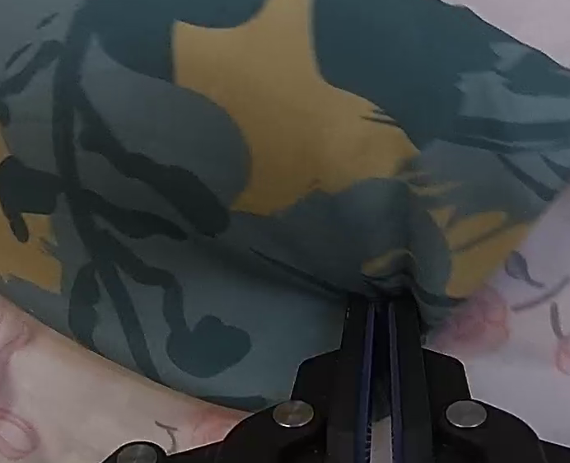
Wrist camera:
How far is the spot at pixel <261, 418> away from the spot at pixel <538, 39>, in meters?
Looks like 0.113 meters.
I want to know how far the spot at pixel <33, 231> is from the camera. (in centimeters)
About 12.0 centimeters.
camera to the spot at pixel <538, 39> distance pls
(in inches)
Roughly 4.5 inches from the viewpoint.
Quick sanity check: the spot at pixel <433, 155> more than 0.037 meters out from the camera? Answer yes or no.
Yes.
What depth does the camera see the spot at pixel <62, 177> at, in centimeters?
Approximately 10.9 centimeters.
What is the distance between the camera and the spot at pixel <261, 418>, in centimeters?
Close to 8.0 centimeters.
